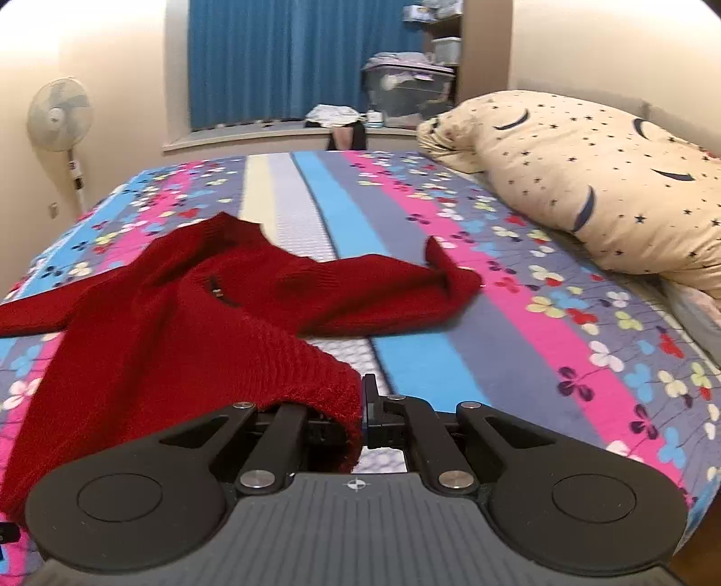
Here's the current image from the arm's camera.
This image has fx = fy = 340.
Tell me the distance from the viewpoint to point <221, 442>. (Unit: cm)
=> Estimated at 6.8 centimeters.
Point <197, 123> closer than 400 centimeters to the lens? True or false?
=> True
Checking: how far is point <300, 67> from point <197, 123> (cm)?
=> Approximately 88.0 centimeters.
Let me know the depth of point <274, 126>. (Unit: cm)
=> Roughly 203.3 centimeters.
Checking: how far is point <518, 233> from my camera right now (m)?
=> Approximately 0.791 meters.
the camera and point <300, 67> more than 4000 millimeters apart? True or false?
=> False
